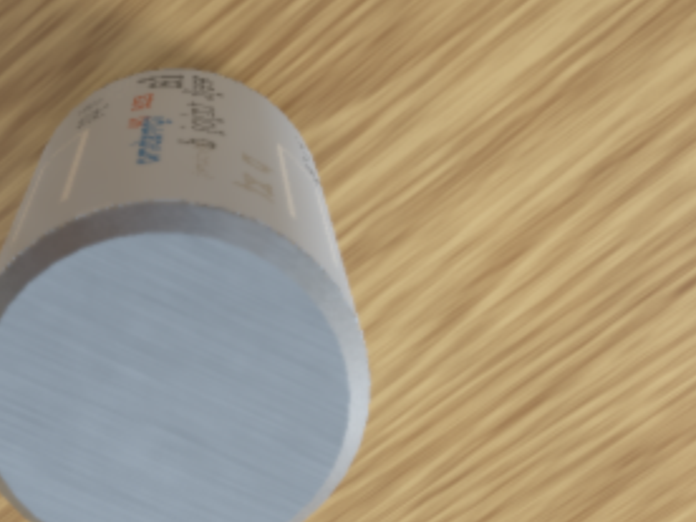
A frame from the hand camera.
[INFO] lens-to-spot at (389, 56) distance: 31.2 centimeters.
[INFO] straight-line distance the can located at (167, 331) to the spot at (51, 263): 2.3 centimeters.
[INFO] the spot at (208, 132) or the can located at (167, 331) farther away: The spot at (208, 132).
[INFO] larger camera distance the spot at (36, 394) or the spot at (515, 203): The spot at (515, 203).
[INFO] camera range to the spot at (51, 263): 20.7 centimeters.
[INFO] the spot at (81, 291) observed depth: 20.9 centimeters.
